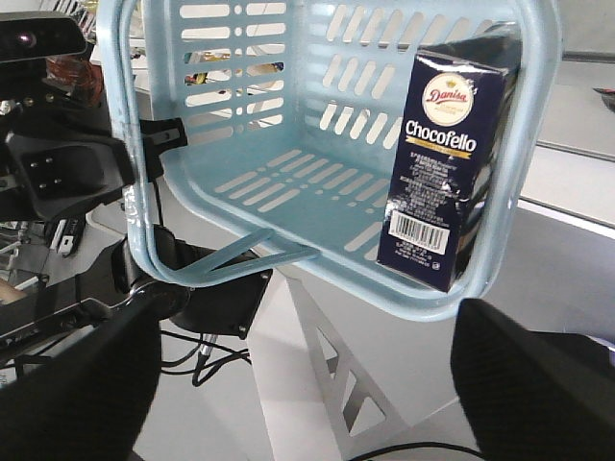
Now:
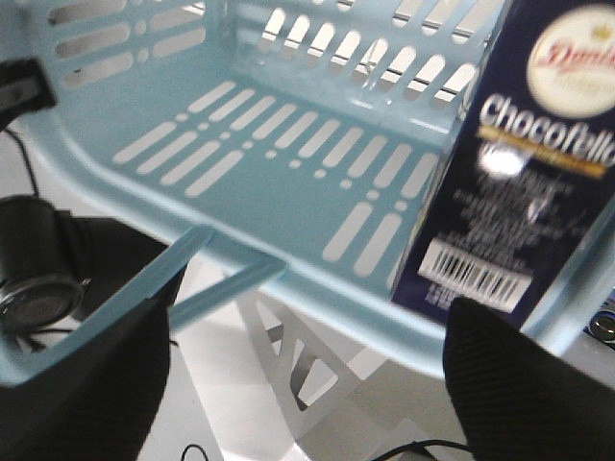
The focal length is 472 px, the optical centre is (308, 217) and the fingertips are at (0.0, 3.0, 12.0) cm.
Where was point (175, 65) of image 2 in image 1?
[260, 136]
